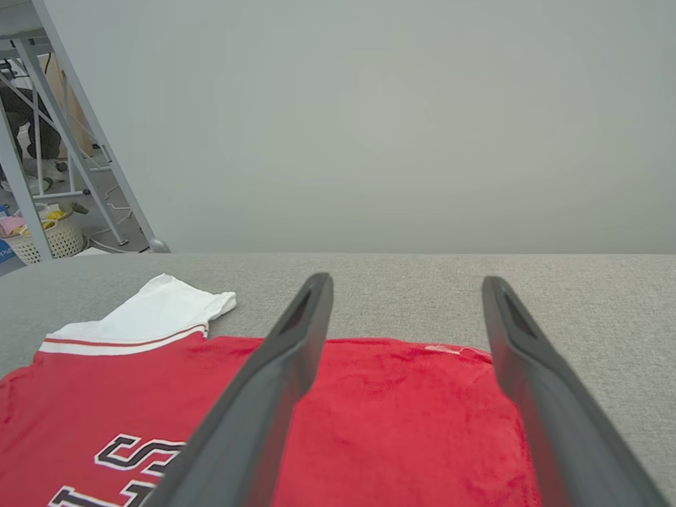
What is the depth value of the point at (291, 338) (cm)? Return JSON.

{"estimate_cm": 8.5}

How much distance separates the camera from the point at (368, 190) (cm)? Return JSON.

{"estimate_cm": 55.7}

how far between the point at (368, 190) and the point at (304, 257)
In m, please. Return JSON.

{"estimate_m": 0.169}

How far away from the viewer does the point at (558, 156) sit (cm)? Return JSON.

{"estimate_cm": 42.7}

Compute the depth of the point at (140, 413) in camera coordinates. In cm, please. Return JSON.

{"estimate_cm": 28.0}

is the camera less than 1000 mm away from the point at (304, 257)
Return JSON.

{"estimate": true}

